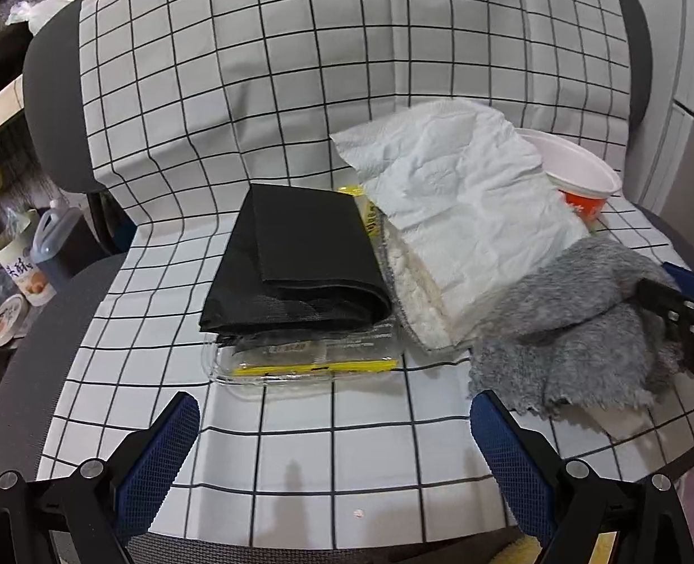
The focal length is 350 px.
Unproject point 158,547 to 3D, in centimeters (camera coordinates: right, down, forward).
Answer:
(-11.4, 16.3, 13.9)

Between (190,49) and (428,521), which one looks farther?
(190,49)

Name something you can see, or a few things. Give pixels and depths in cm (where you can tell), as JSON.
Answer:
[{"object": "clear plastic tray", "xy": [309, 367]}, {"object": "crumpled white paper towel", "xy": [466, 199]}, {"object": "folded black bag", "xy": [297, 260], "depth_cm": 18.4}, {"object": "checked chair seat", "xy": [275, 457], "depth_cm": 18.1}]

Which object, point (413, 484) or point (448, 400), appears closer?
point (413, 484)

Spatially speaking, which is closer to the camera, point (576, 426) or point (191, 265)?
point (576, 426)

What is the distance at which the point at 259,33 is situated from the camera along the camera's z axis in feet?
0.817

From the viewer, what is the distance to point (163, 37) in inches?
9.37

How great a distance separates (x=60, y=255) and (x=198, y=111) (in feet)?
2.239

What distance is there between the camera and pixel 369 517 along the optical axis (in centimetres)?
15.1

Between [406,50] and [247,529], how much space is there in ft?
1.333

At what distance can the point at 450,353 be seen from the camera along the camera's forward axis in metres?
0.222

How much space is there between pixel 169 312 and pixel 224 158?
16.6 cm

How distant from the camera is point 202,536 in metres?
0.142

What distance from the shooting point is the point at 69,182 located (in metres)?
0.307

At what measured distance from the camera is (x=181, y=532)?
0.476 feet

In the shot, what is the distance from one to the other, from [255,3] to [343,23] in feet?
0.281

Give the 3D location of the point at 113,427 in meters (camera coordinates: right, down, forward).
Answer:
(-0.177, 0.109, 0.199)

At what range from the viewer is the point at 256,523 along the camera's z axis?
152mm
